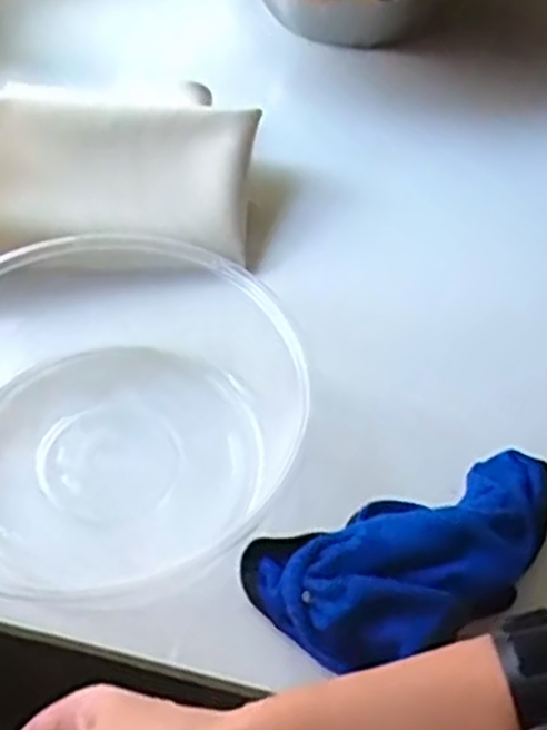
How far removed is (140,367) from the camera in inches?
21.89

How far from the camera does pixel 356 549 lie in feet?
1.39

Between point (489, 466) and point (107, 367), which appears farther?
point (107, 367)

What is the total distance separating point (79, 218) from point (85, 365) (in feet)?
0.39

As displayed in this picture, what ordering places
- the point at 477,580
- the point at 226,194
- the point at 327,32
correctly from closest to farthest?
the point at 477,580 → the point at 226,194 → the point at 327,32

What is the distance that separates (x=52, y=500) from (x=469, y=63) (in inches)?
21.84

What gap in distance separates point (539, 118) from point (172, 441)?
1.515ft

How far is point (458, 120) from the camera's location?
82.9 centimetres

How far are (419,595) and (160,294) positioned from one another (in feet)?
0.87

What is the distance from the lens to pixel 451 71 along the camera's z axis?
0.80 metres

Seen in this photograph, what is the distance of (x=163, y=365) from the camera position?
1.834 ft

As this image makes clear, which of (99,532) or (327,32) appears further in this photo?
(327,32)

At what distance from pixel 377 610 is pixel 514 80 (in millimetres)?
564

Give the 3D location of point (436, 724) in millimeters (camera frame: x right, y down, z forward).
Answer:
(60, 133, 323)

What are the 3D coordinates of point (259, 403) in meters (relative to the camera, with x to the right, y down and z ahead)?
(-0.009, 0.024, 0.544)

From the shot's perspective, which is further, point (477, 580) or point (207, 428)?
point (207, 428)

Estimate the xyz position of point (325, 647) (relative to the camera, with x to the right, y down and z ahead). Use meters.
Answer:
(0.025, 0.135, 0.416)

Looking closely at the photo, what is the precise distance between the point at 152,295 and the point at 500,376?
60.9 cm

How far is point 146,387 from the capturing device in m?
0.55

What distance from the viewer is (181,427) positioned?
1.742ft

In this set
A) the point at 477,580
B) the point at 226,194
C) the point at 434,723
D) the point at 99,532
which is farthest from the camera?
the point at 226,194

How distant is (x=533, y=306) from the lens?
0.98m

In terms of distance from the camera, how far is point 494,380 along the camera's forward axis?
3.513ft
